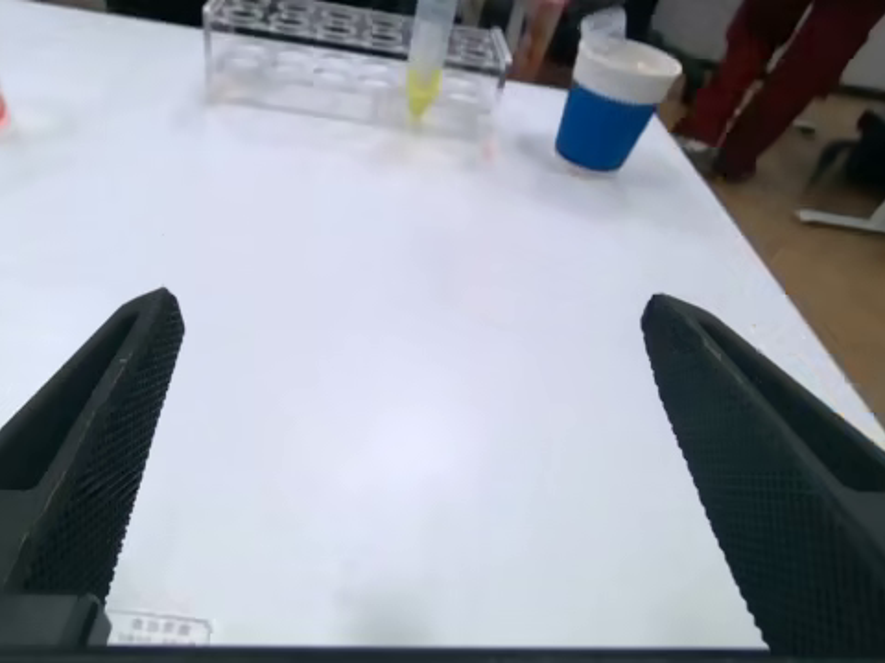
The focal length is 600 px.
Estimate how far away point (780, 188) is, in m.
2.240
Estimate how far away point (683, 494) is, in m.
0.279
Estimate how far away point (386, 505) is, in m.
0.253
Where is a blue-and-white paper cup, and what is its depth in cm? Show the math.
Position in the image: (624, 72)
Opposite edges: (602, 170), (634, 43)
Apparent size = sqrt((634 - 602)^2 + (170 - 43)^2) = 131 px
Actual size: about 10.0 cm
Distance from the camera = focal length * actual size / apparent size = 600 * 10.0 / 131 = 45.8 cm
